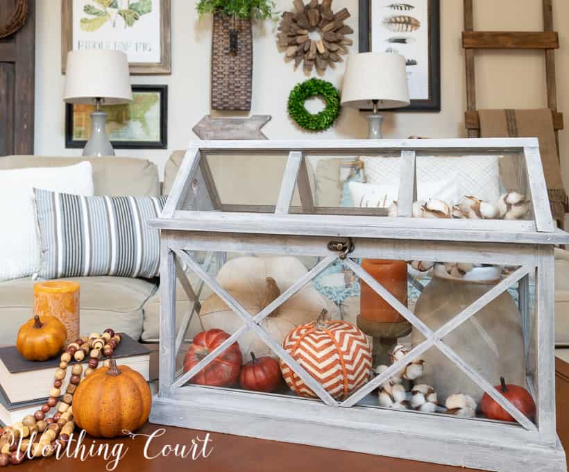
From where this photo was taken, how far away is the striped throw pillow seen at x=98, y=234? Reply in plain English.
The estimated depth of the striped throw pillow seen at x=98, y=234 from the camera is 9.2 feet.
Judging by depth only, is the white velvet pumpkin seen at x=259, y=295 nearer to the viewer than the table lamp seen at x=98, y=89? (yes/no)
Yes.
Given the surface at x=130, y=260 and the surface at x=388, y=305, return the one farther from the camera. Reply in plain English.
Of the surface at x=130, y=260 and the surface at x=388, y=305, the one sitting further away is the surface at x=130, y=260.
